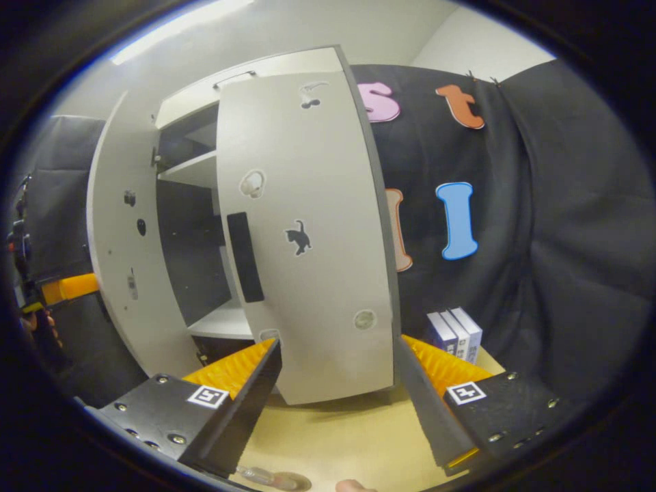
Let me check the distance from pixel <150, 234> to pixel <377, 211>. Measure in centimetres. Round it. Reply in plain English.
Just about 49 cm.

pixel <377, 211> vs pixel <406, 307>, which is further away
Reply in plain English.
Pixel <406, 307> sits farther back.

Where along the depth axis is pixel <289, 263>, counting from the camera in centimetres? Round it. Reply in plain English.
Pixel <289, 263> sits about 36 cm away.

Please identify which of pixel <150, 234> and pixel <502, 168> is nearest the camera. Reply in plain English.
Looks like pixel <150, 234>.

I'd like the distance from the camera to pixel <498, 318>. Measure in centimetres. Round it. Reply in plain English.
Approximately 69 cm.

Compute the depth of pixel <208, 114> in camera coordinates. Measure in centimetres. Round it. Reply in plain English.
About 42 cm.

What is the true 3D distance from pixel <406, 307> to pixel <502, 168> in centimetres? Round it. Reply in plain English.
Approximately 73 cm.

